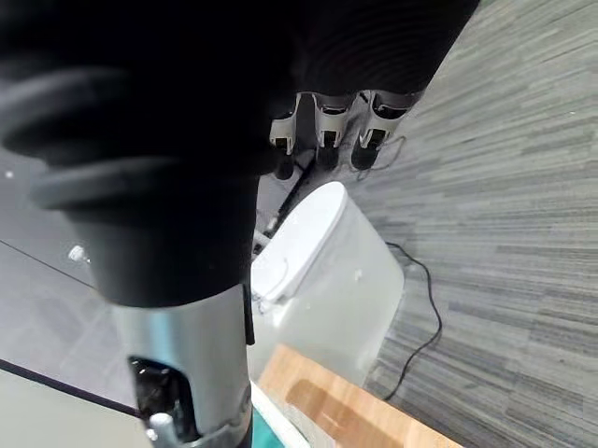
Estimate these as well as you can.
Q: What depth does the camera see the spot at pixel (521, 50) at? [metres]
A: 1.141 m.
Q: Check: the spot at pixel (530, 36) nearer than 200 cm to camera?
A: Yep.
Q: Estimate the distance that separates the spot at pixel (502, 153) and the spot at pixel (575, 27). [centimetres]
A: 59.0 cm.
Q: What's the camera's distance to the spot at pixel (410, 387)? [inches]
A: 28.6 in.
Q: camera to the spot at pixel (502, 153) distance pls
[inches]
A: 36.2 in.
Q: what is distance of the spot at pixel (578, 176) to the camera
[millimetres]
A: 706 mm.
